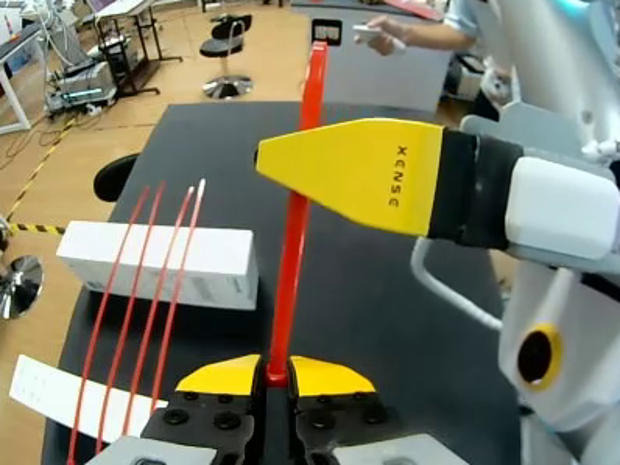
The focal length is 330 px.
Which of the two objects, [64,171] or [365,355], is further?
[64,171]

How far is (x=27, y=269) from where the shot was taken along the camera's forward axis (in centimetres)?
124.5

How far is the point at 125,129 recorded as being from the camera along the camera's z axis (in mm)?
1982

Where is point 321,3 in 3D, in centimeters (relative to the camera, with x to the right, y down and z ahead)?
(8.3, -113.9, 136.3)

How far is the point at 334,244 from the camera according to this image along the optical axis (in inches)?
20.81

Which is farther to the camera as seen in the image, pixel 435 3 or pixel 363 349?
pixel 435 3

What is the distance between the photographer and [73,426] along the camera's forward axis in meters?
0.233

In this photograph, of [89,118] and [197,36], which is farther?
[197,36]

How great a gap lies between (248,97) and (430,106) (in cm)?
129.2

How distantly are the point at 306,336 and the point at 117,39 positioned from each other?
9.330 feet

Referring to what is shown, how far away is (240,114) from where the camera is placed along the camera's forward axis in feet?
2.426

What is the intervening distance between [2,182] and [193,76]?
5.995ft

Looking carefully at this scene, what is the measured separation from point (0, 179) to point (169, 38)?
2.428 metres

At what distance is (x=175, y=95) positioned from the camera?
89.06 inches

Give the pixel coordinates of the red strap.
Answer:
(293, 207)

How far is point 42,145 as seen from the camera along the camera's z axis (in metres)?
1.880

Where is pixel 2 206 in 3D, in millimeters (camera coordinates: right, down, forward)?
(-2075, -151, 1507)

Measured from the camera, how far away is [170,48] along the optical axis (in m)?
2.814
